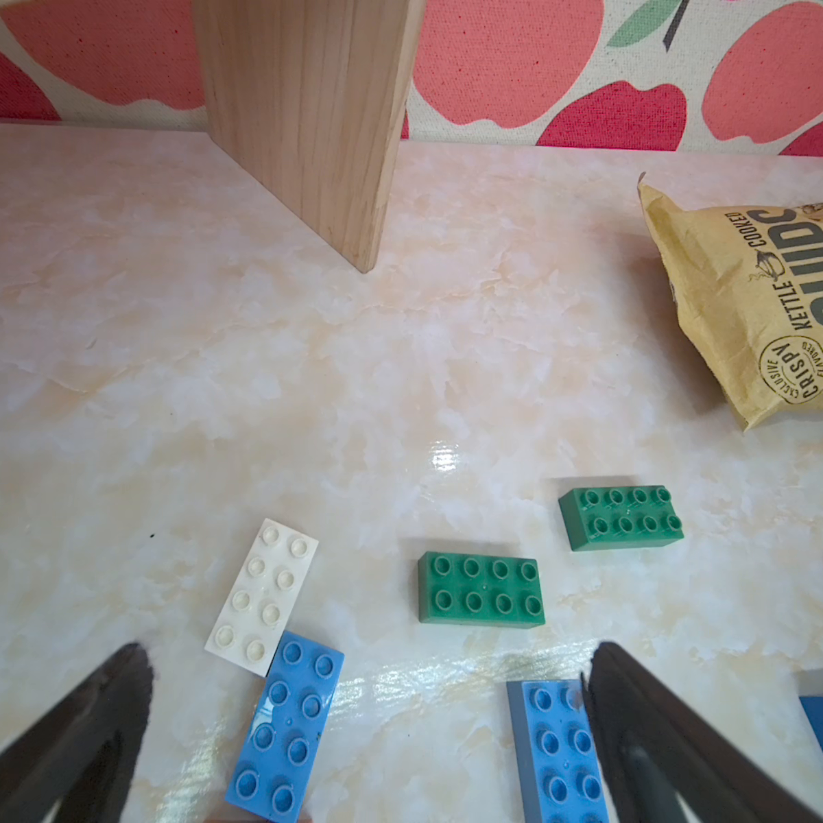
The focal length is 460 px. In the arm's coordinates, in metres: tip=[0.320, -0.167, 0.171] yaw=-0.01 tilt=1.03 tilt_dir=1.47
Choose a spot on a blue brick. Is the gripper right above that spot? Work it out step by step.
Blue brick: at (285, 725)
Where the gripper would land: (329, 688)
Error right in the image ≈ -0.019 m
Error up in the image ≈ -0.014 m
Image right, in the arm's axes = (cos(yaw), sin(yaw)) = (cos(-0.01), sin(-0.01)) = (1.000, -0.010)
Image up, in the arm's axes = (-sin(yaw), cos(yaw)) = (0.010, 1.000)
Move = error right × image right + error up × image up = -0.019 × (1.000, -0.010) + (-0.014) × (0.010, 1.000) = (-0.019, -0.014) m
New position = tip + move = (0.320, -0.167) + (-0.019, -0.014) = (0.301, -0.181) m
Distance to move = √((-0.019)² + (-0.014)²) = 0.024 m
Lined up (within 0.02 m)? 0.024 ≥ 0.02, so no
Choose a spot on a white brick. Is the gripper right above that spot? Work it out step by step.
White brick: at (262, 596)
Where the gripper would land: (329, 688)
Error right in the image ≈ -0.035 m
Error up in the image ≈ 0.037 m
Image right, in the arm's axes = (cos(yaw), sin(yaw)) = (cos(-0.01), sin(-0.01)) = (1.000, -0.010)
Image up, in the arm's axes = (-sin(yaw), cos(yaw)) = (0.010, 1.000)
Move = error right × image right + error up × image up = -0.035 × (1.000, -0.010) + 0.037 × (0.010, 1.000) = (-0.035, 0.037) m
New position = tip + move = (0.320, -0.167) + (-0.035, 0.037) = (0.285, -0.130) m
Distance to move = √((-0.035)² + 0.037²) = 0.051 m
Lined up (within 0.02 m)? 0.051 ≥ 0.02, so no
